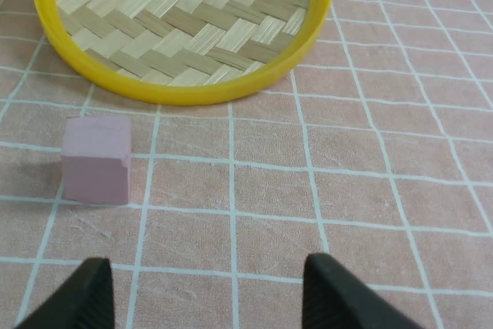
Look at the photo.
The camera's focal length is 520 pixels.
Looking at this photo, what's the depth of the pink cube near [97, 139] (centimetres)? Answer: 27.2 centimetres
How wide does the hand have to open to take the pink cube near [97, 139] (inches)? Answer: 1.4 inches
